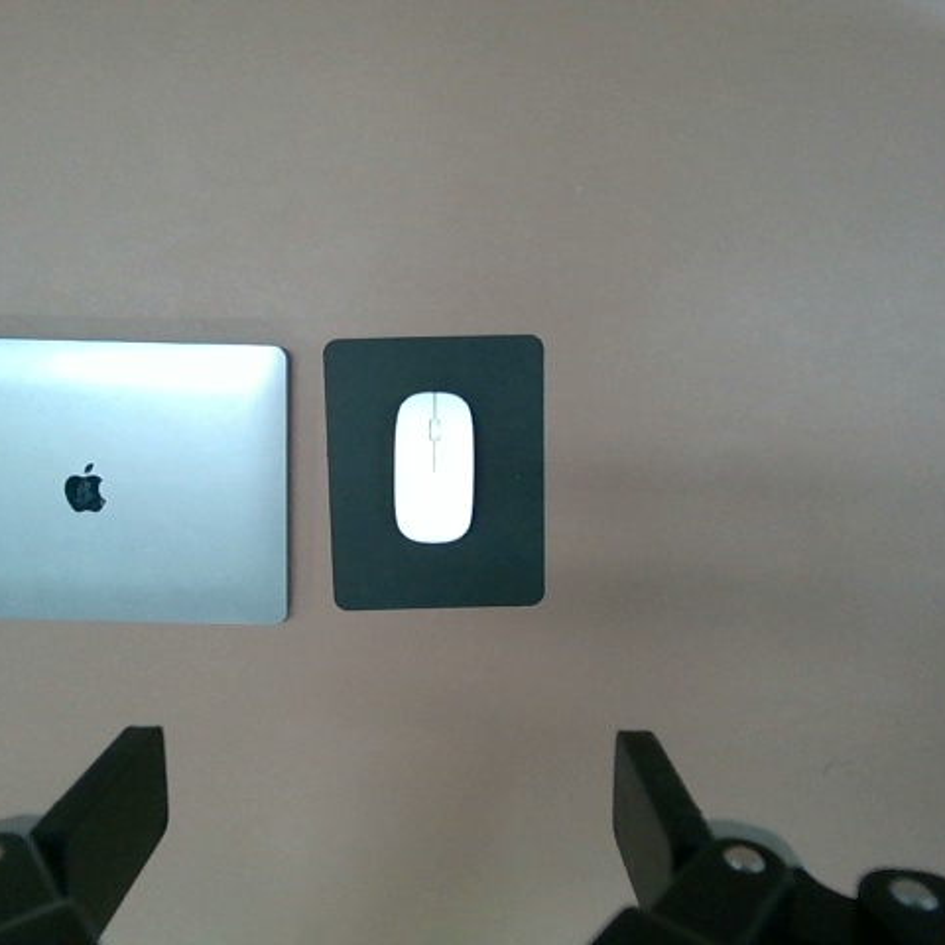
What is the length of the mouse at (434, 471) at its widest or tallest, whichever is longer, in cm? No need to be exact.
11cm.
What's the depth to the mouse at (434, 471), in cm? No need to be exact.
56cm.
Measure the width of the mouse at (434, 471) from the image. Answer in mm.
58mm.
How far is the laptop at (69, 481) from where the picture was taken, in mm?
569mm.
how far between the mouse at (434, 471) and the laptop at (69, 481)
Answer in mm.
273mm.
